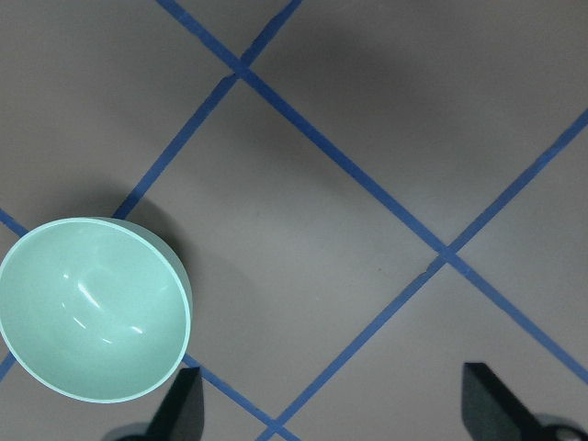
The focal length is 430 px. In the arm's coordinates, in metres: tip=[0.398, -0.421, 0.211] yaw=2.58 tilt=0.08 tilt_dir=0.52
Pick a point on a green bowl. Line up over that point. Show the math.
Green bowl: pixel (96, 293)
Spot straight below the gripper: (322, 242)
Error right in the picture: about -0.196 m
Error up in the picture: about -0.041 m
Picture right, in the arm's axes = (cos(yaw), sin(yaw)) = (cos(2.58), sin(2.58)) = (-0.846, 0.533)
Picture up, in the arm's axes = (-sin(yaw), cos(yaw)) = (-0.533, -0.846)
Move = error right * picture right + error up * picture up = -0.196 * (-0.846, 0.533) + (-0.041) * (-0.533, -0.846) = (0.188, -0.070) m
New position = tip + move = (0.398, -0.421) + (0.188, -0.070) = (0.586, -0.491) m
Length of the move = sqrt(0.188^2 + (-0.070)^2) = 0.201 m
Lined up before the move (within 0.02 m)? 0.201 >= 0.02, so no
